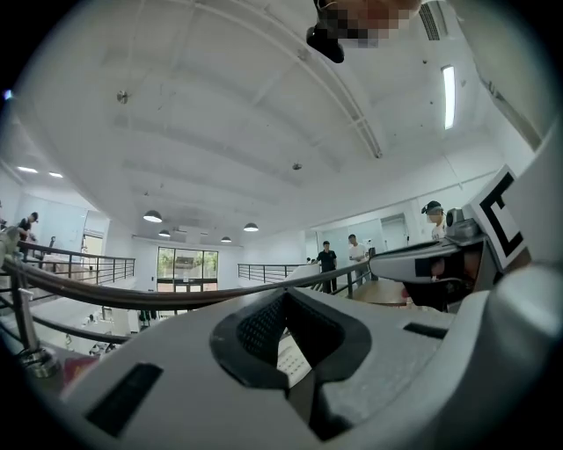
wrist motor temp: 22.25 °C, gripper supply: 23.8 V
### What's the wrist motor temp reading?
22.25 °C

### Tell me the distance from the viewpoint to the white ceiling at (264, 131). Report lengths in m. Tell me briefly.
Estimated at 2.52m.

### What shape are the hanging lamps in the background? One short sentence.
They are dome-shaped.

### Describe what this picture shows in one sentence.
A fisheye view past a gripper with black jaws, looking over a railing in a bright white indoor space with a few people in the background.

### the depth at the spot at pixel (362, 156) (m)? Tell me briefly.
Maybe 3.09m.

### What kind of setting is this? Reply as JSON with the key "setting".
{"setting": "bright indoor space with an upper level and railings"}

